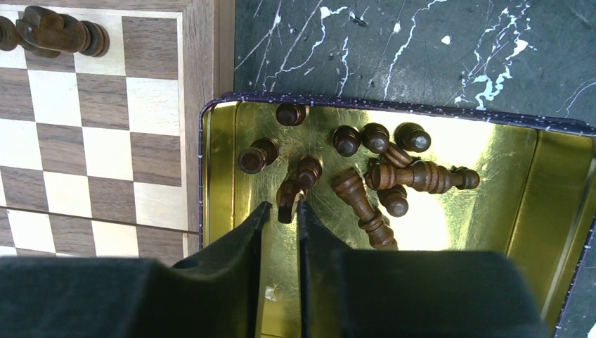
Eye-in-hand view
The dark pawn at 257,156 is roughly 13 millimeters across.
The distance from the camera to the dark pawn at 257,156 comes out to 154 millimeters.
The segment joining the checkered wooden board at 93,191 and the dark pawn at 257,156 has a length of 111 millimeters.
